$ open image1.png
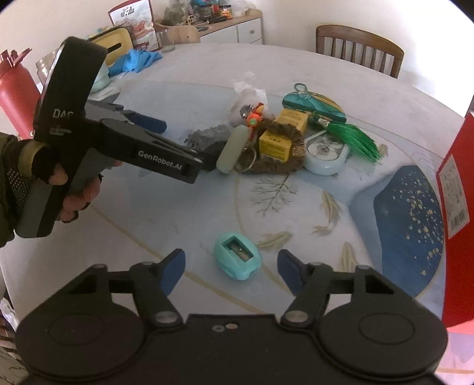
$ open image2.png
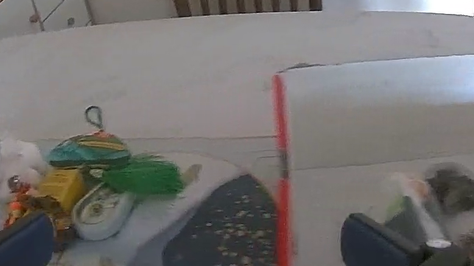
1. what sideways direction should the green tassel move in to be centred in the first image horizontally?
Left
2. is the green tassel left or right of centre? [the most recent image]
Left
